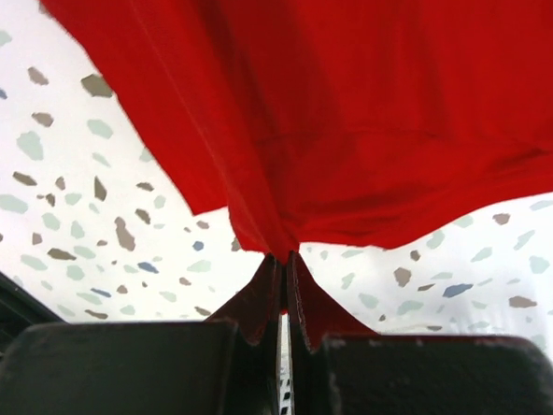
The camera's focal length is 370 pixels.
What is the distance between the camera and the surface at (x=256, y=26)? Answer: Roughly 0.167 m
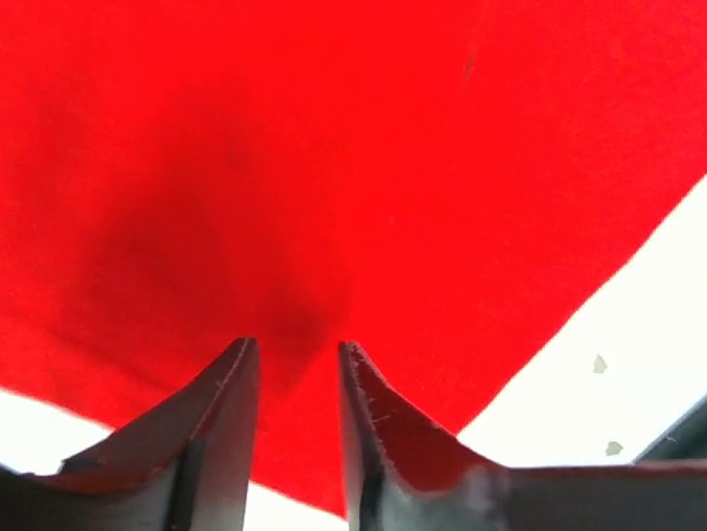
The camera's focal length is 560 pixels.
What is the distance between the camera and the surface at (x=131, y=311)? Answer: Roughly 0.156 m
